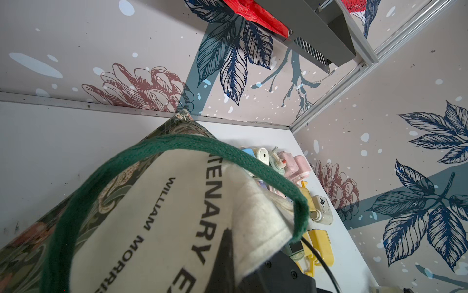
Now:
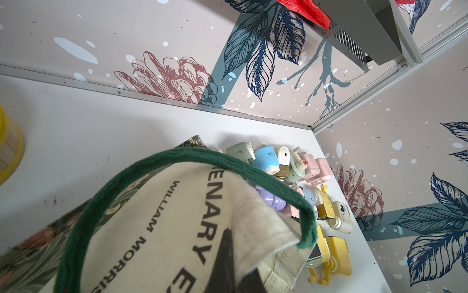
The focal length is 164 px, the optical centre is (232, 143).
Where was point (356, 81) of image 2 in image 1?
[325, 81]
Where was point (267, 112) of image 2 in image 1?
[245, 116]
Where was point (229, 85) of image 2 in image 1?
[205, 92]
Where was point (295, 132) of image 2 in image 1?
[274, 133]
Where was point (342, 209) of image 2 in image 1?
[322, 202]
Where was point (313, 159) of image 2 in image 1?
[291, 158]
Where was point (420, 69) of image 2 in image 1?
[377, 68]
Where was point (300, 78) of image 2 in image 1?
[274, 81]
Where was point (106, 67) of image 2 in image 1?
[73, 81]
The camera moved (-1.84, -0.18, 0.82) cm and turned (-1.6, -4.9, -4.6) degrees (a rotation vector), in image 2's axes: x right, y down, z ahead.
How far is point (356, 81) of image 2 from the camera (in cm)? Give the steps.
In image 1: (325, 81)
Lens distortion: small
Without the rotation = (325, 81) rotated by (1.6, 4.9, 4.6) degrees = (351, 81)
Shift in x = 351 - 356 = -5 px, too small to triangulate
Estimated depth ≈ 65.0 cm
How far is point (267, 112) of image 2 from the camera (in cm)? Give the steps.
In image 1: (245, 116)
Lens distortion: small
Without the rotation = (245, 116) rotated by (1.6, 4.9, 4.6) degrees = (262, 113)
Shift in x = 262 - 267 = -5 px, too small to triangulate
Estimated depth ≈ 67.8 cm
